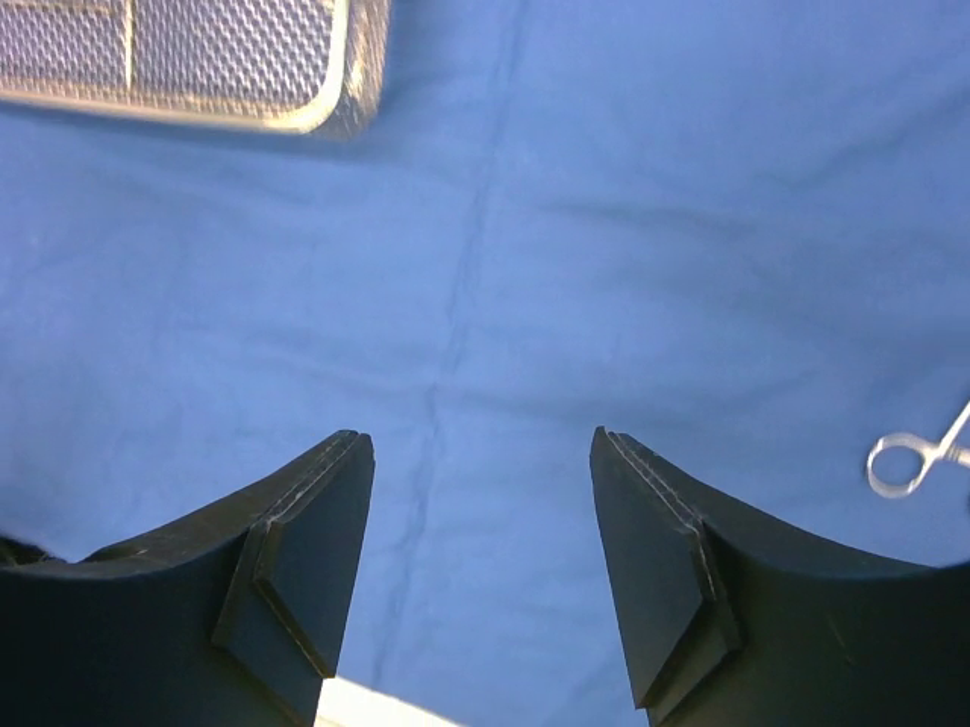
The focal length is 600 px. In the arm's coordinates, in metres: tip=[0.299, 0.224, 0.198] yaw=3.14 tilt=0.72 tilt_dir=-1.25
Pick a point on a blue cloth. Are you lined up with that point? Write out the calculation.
Blue cloth: pixel (672, 223)
Going straight down, the gripper lands at: (567, 331)
Offset right in the picture ≈ 0.052 m
Offset up in the picture ≈ 0.058 m
Picture right, in the arm's axes = (cos(yaw), sin(yaw)) = (cos(3.14), sin(3.14)) = (-1.000, 0.002)
Picture up, in the arm's axes = (-sin(yaw), cos(yaw)) = (-0.002, -1.000)
Move = offset right × picture right + offset up × picture up = 0.052 × (-1.000, 0.002) + 0.058 × (-0.002, -1.000) = (-0.052, -0.058) m
Target = tip + move = (0.299, 0.224) + (-0.052, -0.058) = (0.247, 0.166) m
Length of the move = √((-0.052)² + (-0.058)²) = 0.078 m
Lined up (within 0.02 m)? 0.078 ≥ 0.02, so no
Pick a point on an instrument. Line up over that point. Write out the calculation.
Instrument: pixel (944, 450)
Going straight down, the gripper lands at: (567, 331)
Offset right in the picture ≈ 0.189 m
Offset up in the picture ≈ -0.053 m
Picture right, in the arm's axes = (cos(yaw), sin(yaw)) = (cos(3.14), sin(3.14)) = (-1.000, 0.002)
Picture up, in the arm's axes = (-sin(yaw), cos(yaw)) = (-0.002, -1.000)
Move = offset right × picture right + offset up × picture up = 0.189 × (-1.000, 0.002) + (-0.053) × (-0.002, -1.000) = (-0.189, 0.053) m
Target = tip + move = (0.299, 0.224) + (-0.189, 0.053) = (0.110, 0.277) m
Length of the move = √((-0.189)² + 0.053²) = 0.196 m
Lined up before the move (within 0.02 m)? 0.196 ≥ 0.02, so no
